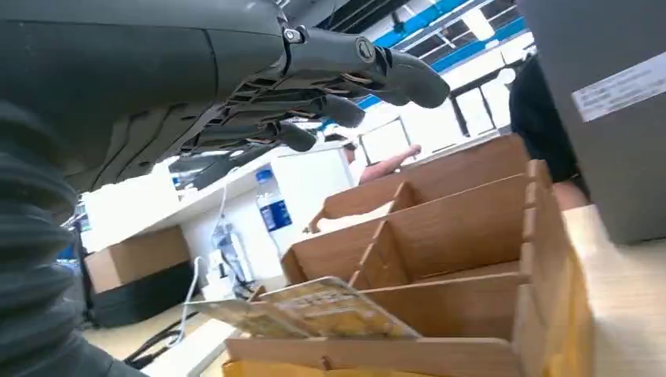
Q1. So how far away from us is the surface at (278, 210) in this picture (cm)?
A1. 65.2

